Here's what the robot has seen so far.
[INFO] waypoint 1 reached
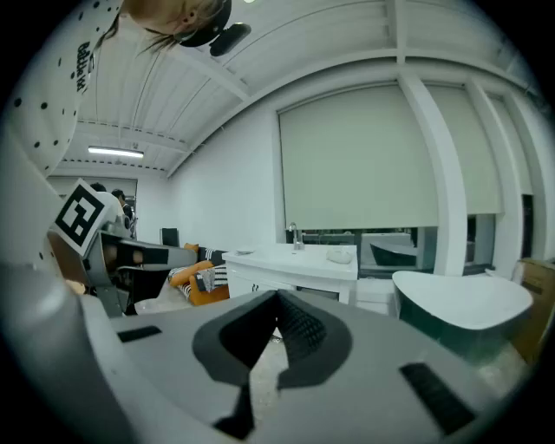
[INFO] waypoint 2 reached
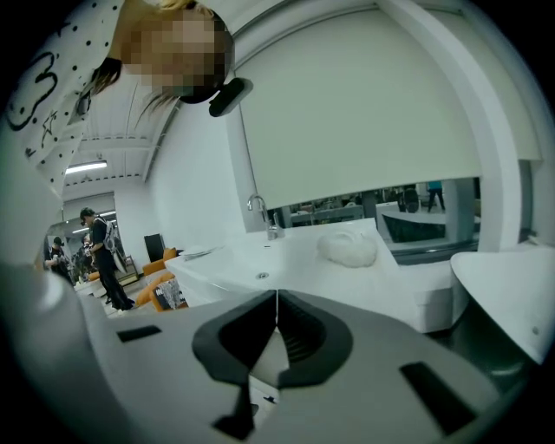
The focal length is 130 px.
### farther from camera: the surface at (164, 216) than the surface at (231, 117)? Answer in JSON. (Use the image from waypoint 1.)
{"result": true}

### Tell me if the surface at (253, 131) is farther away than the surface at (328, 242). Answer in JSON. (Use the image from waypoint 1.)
{"result": false}

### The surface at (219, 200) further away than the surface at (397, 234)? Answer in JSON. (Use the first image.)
{"result": true}

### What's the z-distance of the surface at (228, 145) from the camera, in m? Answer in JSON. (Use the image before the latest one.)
{"result_m": 1.75}

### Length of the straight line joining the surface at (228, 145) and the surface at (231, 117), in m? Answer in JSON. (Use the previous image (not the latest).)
{"result_m": 0.54}

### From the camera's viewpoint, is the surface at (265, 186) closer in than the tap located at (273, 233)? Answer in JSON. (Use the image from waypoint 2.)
{"result": false}

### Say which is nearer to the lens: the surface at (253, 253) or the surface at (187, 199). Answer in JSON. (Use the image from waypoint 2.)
{"result": "surface at (253, 253)"}

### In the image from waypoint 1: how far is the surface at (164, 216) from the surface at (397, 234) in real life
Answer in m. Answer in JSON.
{"result_m": 5.21}

